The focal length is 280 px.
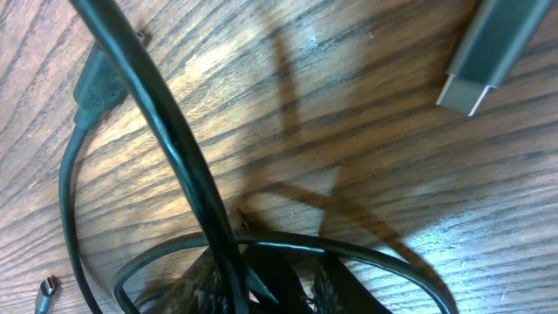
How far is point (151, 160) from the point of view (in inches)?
4.10

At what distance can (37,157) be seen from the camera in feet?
0.405

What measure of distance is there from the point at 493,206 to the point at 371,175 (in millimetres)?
32

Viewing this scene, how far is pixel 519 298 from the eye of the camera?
3.36 inches

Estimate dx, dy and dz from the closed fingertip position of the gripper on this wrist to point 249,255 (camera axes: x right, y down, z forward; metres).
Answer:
(-0.009, -0.001, 0.002)

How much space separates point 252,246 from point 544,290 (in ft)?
0.289

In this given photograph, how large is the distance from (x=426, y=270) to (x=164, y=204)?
98mm

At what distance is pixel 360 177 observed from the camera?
0.083 meters

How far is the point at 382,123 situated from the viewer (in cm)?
7.4

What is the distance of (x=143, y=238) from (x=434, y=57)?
13.0 centimetres

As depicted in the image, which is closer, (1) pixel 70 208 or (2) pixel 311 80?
(2) pixel 311 80

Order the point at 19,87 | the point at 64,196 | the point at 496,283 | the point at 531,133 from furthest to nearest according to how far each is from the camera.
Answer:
the point at 64,196
the point at 19,87
the point at 496,283
the point at 531,133

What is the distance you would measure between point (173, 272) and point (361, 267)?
0.087m

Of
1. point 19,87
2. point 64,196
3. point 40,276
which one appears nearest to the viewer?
point 19,87

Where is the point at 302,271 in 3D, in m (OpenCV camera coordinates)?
(0.010, 0.044, 0.106)

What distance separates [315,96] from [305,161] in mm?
20

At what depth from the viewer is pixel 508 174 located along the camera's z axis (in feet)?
0.230

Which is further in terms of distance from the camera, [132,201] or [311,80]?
[132,201]

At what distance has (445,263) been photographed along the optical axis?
0.087 meters

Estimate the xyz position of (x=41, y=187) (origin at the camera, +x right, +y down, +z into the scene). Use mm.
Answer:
(-112, 15, 133)

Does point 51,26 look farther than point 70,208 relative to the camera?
No

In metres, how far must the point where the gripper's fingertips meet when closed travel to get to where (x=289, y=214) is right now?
0.016

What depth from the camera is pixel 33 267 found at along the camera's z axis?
17.6 centimetres

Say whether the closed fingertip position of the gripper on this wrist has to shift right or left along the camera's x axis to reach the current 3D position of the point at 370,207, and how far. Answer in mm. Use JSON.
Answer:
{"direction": "right", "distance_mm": 29}

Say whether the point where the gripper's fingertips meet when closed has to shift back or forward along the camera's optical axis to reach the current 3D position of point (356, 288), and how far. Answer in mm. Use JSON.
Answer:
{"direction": "back", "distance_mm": 29}

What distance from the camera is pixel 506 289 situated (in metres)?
0.085

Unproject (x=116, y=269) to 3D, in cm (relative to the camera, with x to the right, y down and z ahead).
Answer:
(-8.4, 6.0, 14.8)
